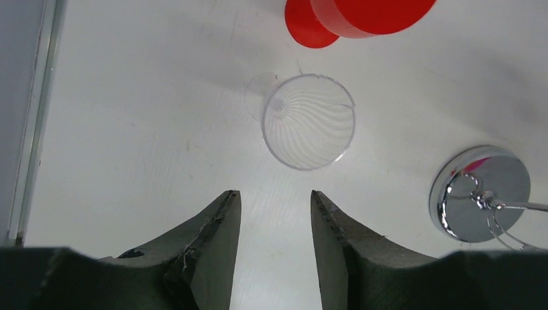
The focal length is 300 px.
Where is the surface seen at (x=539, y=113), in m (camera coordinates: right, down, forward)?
(0.378, -0.060, 0.410)

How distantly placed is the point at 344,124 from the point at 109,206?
32.2 cm

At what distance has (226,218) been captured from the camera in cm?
10.8

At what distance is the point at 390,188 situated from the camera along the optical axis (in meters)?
0.415

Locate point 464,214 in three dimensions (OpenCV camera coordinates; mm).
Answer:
(275, 86, 416)

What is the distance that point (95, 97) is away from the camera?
347 mm

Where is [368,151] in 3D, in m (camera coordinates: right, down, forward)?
(0.127, -0.004, 0.398)

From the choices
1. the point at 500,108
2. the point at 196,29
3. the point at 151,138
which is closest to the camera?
the point at 196,29

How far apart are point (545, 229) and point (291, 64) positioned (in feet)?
1.599

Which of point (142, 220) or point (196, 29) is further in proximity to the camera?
point (142, 220)

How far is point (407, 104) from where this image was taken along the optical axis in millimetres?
387

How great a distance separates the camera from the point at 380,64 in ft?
1.216

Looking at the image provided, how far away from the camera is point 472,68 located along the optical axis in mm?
384

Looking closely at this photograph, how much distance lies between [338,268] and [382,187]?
35.8 cm

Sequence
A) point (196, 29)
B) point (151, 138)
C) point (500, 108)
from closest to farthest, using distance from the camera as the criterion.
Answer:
point (196, 29)
point (151, 138)
point (500, 108)

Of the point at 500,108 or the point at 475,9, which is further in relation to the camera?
the point at 500,108

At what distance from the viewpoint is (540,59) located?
1.282ft

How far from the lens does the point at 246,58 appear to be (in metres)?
0.353

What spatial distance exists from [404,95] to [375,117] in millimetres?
46

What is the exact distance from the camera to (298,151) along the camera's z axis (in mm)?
388

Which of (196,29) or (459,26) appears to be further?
(459,26)

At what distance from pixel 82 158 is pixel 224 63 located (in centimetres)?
21.0

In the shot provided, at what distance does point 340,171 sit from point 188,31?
0.257 m
